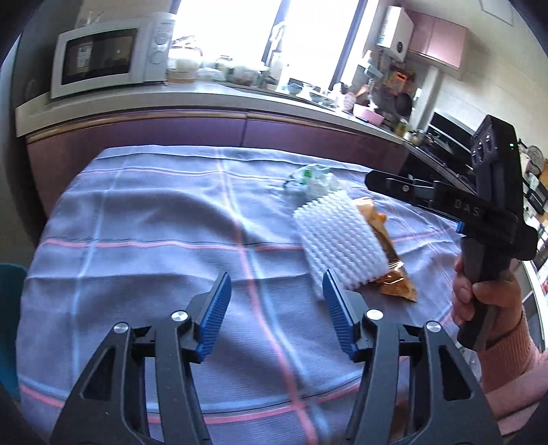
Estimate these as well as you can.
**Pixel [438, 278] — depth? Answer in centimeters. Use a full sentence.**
The range from the camera to pixel [438, 278] is 26.6 cm.

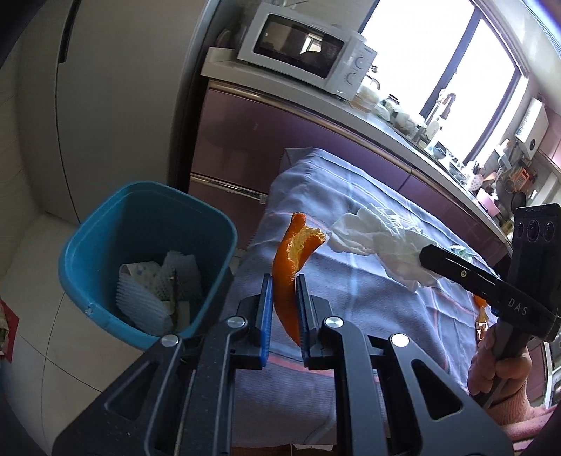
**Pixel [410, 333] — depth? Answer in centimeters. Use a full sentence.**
The range from the camera to pixel [410, 333] is 19.3 cm.

